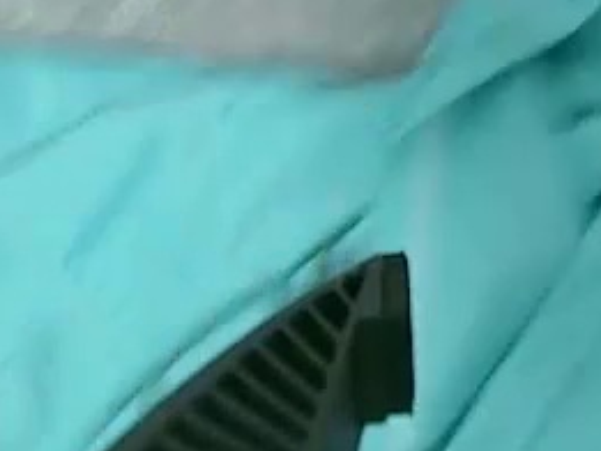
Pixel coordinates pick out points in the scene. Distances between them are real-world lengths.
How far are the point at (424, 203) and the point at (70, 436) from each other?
12.6cm
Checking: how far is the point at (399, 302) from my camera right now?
12.2cm
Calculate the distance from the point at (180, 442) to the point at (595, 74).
22.5cm
